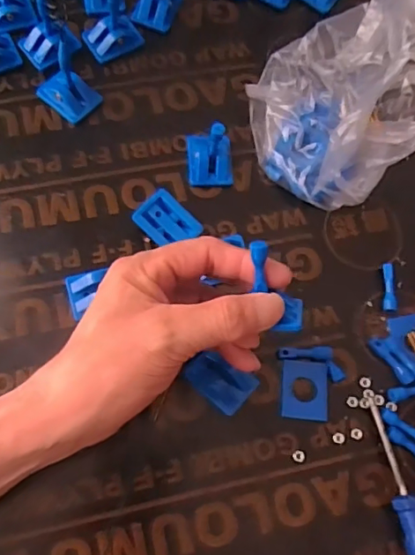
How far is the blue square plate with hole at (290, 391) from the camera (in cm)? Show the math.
Edges: (304, 360), (304, 420)
Physical size ≈ 4.2 cm
Apparent size = 420 - 360 = 60 px
Focal length ≈ 520 px
Distance = focal length * physical size / apparent size = 520 * 4.2 / 60 = 36.4 cm
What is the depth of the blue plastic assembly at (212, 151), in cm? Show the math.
Edges: (215, 122), (215, 187)
Physical size ≈ 5.0 cm
Apparent size = 187 - 122 = 65 px
Distance = focal length * physical size / apparent size = 520 * 5.0 / 65 = 40.0 cm
